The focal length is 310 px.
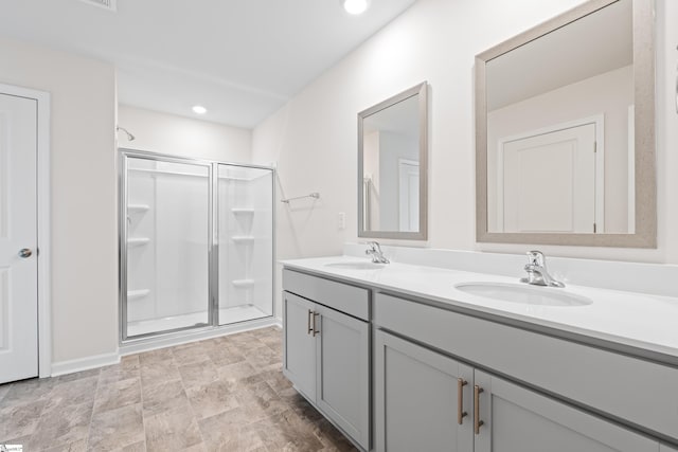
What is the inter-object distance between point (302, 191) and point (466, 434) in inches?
92.2

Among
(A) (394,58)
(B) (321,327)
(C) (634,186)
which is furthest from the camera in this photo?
(A) (394,58)

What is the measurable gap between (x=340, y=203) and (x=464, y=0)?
1.44 meters

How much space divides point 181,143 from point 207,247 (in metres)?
1.39

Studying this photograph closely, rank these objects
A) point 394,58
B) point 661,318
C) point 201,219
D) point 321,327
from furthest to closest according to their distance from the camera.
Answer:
point 201,219 > point 394,58 > point 321,327 > point 661,318

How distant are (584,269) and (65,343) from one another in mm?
3211

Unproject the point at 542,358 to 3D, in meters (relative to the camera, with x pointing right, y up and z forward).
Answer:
(0.51, -0.33, 0.76)

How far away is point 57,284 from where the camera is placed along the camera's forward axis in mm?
2244

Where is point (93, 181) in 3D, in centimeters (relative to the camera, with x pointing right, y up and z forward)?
(-189, 34, 236)

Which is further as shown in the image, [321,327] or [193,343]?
[193,343]

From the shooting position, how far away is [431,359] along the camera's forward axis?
1034mm

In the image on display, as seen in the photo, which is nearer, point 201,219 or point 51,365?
point 51,365

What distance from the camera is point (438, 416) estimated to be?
1.01m

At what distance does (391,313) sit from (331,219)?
142 centimetres

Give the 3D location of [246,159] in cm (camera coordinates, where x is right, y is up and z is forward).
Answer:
(-124, 90, 411)

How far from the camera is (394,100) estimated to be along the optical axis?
1.91 meters

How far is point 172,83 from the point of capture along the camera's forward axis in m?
2.76

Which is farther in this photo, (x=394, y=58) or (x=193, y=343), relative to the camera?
(x=193, y=343)

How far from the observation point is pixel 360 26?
2016mm

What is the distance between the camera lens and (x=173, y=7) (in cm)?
183

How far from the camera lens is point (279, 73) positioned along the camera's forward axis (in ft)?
8.60

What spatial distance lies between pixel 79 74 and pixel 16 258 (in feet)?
4.63

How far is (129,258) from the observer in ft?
9.86
